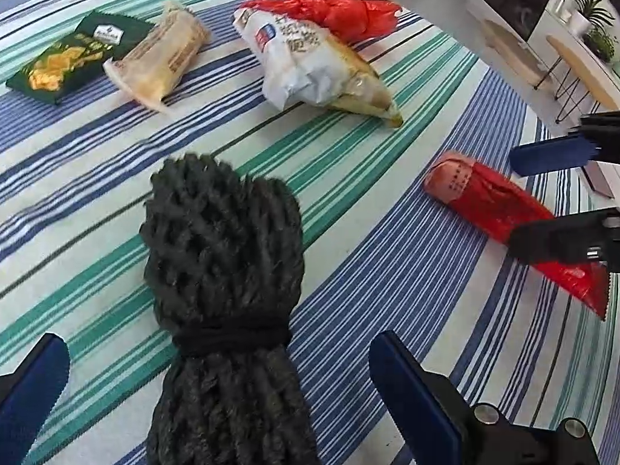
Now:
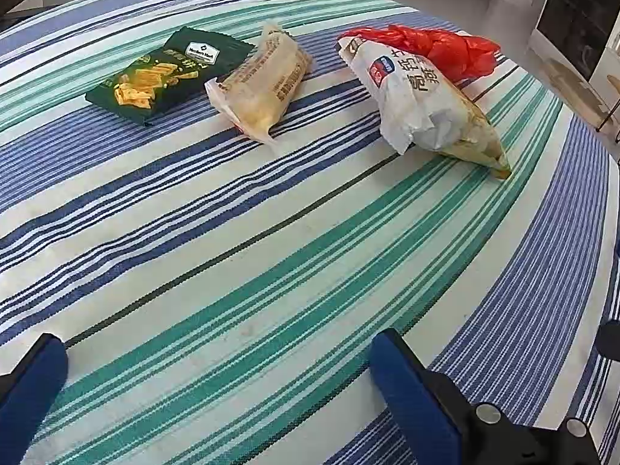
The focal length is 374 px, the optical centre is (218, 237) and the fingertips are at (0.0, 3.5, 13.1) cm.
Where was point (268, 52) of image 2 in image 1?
[165, 29]
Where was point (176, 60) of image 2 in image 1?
[84, 44]
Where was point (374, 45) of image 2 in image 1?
[262, 14]
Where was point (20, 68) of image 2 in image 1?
out of view
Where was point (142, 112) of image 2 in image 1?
[53, 94]
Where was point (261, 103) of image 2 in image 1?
[154, 77]
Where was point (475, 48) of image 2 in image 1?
[374, 10]
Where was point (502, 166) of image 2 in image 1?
[393, 115]
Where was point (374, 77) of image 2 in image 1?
[259, 43]
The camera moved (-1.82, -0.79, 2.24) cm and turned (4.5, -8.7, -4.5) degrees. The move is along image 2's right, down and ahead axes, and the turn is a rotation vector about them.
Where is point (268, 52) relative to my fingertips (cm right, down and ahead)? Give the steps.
Match in image 1: (165, 29)
Lens distortion: too large to triangulate
Depth by eye ≈ 17.6 cm
Right of the camera ≈ 2.6 cm
Down from the camera ≈ -9.7 cm
From the fingertips = (right, down, depth) - fingertips = (2.6, -9.7, 17.6) - (0.0, 3.5, 13.1) = (2.6, -13.2, 4.5) cm
Is that point where the fingertips would close? no
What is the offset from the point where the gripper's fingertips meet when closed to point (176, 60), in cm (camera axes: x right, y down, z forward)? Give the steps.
Match in image 1: (84, 44)
Lens distortion: too large to triangulate
Depth by eye ≈ 18.9 cm
Right of the camera ≈ -2.3 cm
Down from the camera ≈ -9.8 cm
From the fingertips = (right, down, depth) - fingertips = (-2.3, -9.8, 18.9) - (0.0, 3.5, 13.1) = (-2.3, -13.3, 5.8) cm
Is that point where the fingertips would close? no
